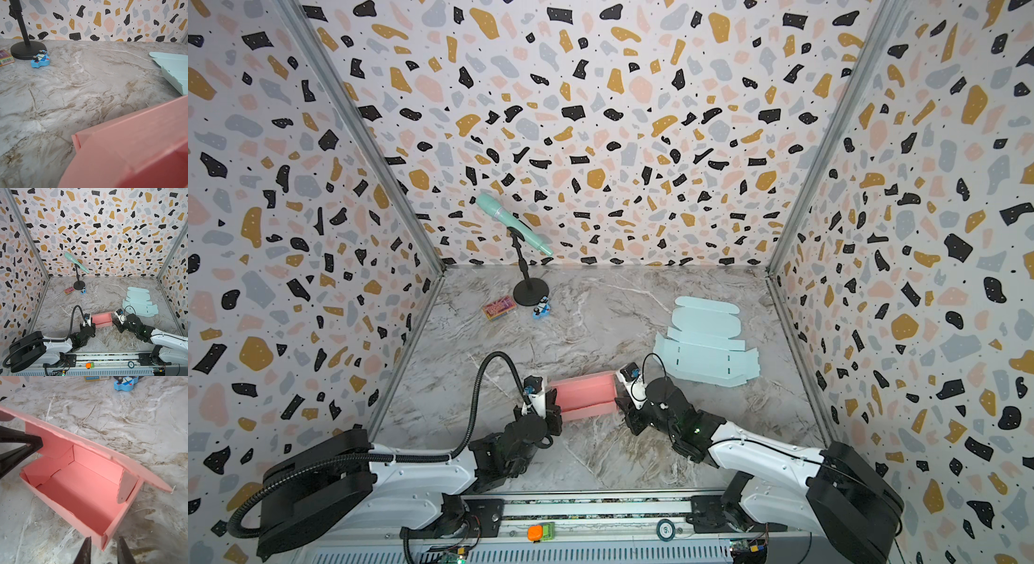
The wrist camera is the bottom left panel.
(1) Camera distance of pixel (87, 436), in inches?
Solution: 11.9 in, roughly.
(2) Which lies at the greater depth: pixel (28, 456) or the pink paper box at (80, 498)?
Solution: The pink paper box at (80, 498), it's more distant.
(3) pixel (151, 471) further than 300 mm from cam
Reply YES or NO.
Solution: NO.
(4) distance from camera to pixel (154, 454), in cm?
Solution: It's about 23.6 cm away.
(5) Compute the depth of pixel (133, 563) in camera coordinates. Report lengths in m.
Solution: Roughly 0.064 m from the viewpoint.
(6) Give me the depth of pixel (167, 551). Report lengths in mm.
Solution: That's 154 mm.
